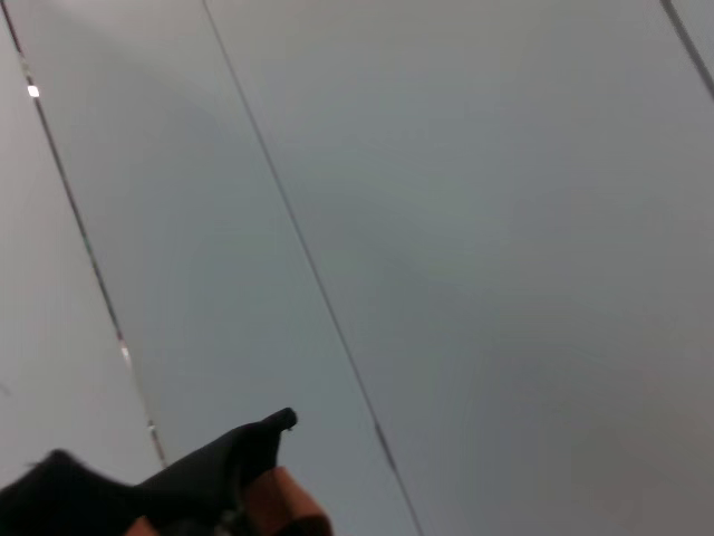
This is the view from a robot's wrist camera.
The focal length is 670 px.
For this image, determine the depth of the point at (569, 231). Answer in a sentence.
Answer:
The camera's distance to the point at (569, 231) comes out to 55.1cm.
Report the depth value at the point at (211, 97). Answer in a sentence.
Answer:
In camera coordinates, the point at (211, 97) has a depth of 76.1cm.
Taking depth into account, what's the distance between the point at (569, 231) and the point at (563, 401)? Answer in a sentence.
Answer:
The segment joining the point at (569, 231) and the point at (563, 401) has a length of 14.4cm.
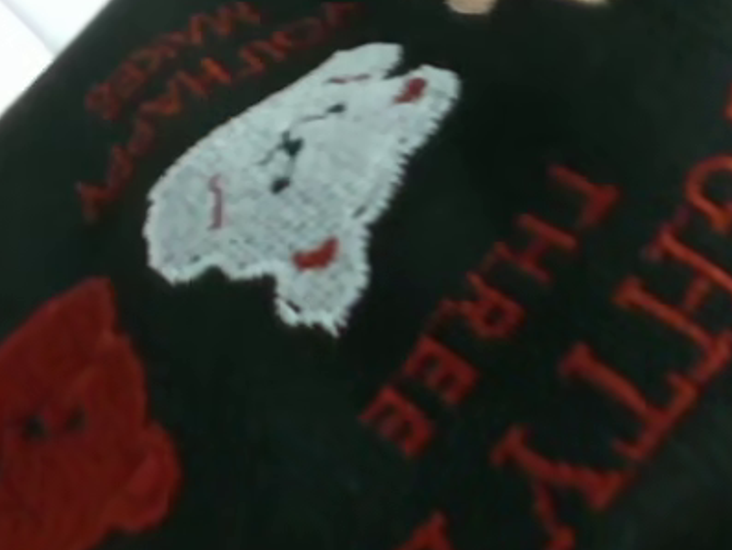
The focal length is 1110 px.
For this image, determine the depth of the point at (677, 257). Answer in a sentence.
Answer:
The camera's distance to the point at (677, 257) comes out to 10.8cm.
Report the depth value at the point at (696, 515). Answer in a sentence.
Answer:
In camera coordinates, the point at (696, 515) has a depth of 9.7cm.
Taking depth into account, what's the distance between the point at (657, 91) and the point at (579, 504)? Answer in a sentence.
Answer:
The segment joining the point at (657, 91) and the point at (579, 504) has a length of 4.5cm.
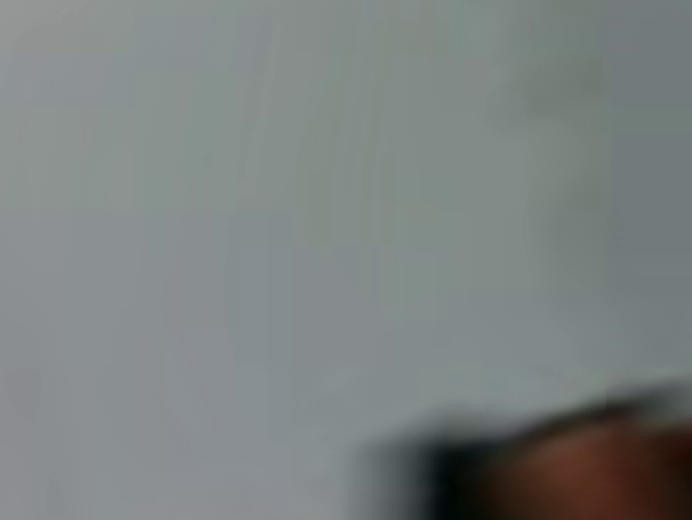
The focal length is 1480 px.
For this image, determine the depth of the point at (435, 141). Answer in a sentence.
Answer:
The camera's distance to the point at (435, 141) comes out to 80.8cm.
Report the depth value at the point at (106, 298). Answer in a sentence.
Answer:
In camera coordinates, the point at (106, 298) has a depth of 85.1cm.
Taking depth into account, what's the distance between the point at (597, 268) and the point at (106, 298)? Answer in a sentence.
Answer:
The segment joining the point at (597, 268) and the point at (106, 298) has a length of 27.5cm.
